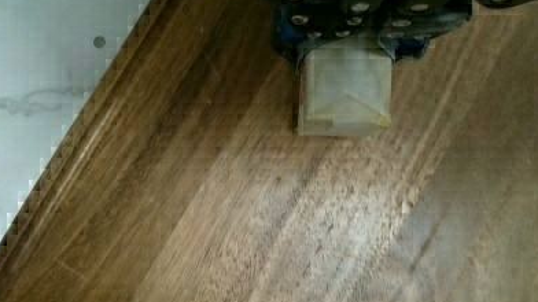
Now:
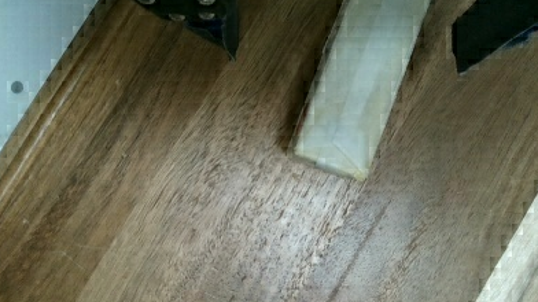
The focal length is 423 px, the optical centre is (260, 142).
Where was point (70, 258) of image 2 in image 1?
[158, 205]
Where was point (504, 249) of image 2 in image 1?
out of view
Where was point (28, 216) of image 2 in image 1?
[115, 162]
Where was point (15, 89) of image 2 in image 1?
[97, 45]
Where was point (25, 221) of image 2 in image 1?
[113, 168]
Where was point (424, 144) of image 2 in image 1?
[519, 89]
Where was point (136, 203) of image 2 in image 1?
[222, 150]
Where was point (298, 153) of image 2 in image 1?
moved
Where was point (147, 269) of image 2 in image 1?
[234, 216]
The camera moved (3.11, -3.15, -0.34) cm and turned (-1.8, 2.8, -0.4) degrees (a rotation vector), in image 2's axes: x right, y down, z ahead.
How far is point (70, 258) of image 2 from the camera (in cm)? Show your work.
Same point in image 1: (158, 205)
Lens distortion: small
Without the rotation = (158, 205) rotated by (1.8, -2.8, 0.4) degrees = (136, 191)
Disparity in y = 191 - 258 = -67 px
Pixels from centre = 191 - 142 = 49 px
Depth = (focal length * move down - pixels from centre * move ahead) / disparity = (423 * (-3.15) - 49 * (-0.34)) / (-67) = (-1332.45 - (-16.66)) / (-67) = -1315.79 / (-67) = 19.6 cm
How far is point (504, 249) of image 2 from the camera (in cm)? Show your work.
Same point in image 1: out of view, so can't triangulate
Depth ~ 20.4 cm
